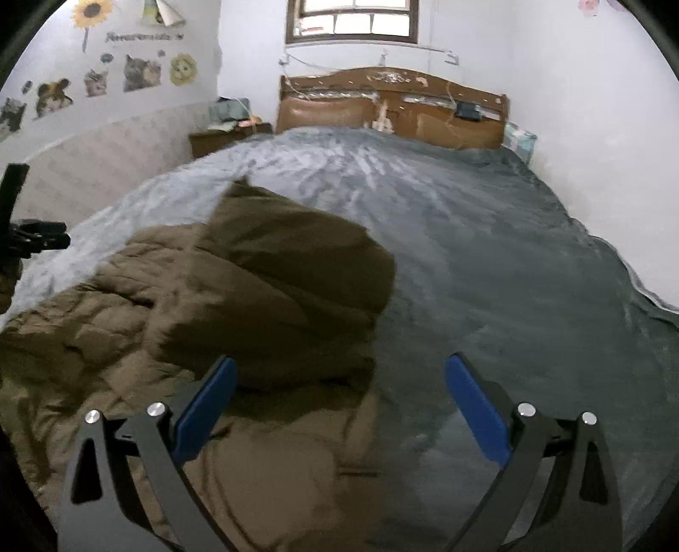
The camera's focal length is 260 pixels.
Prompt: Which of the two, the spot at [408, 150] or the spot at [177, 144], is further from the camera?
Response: The spot at [177, 144].

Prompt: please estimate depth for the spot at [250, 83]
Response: 171 cm.

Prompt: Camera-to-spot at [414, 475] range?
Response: 18 cm.

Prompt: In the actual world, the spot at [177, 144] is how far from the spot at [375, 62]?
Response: 170 cm.

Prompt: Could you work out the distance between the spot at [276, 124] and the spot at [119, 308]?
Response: 205 cm.

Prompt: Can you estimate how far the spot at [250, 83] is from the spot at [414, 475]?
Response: 261 cm.

